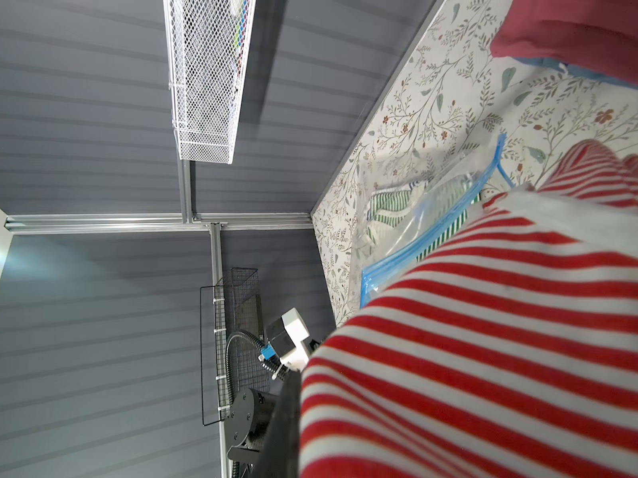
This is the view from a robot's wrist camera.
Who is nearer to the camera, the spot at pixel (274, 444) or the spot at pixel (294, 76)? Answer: spot at pixel (274, 444)
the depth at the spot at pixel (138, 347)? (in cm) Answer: 73.2
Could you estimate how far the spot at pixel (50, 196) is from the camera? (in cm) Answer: 70.1
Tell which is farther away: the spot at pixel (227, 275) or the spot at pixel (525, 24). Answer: spot at pixel (227, 275)
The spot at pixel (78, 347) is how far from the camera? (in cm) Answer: 68.3
